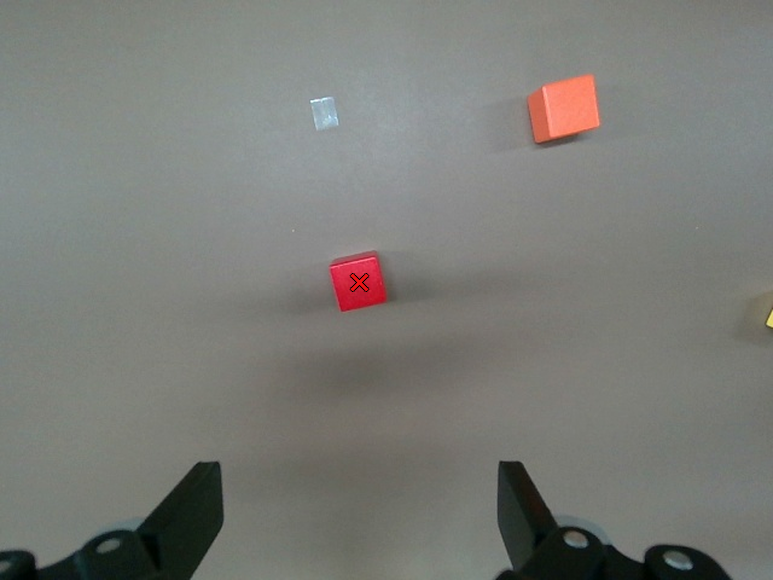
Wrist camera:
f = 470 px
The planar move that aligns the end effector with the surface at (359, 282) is 22 millimetres to the left and 48 millimetres up.
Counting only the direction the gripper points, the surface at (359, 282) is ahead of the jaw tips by 318 millimetres.
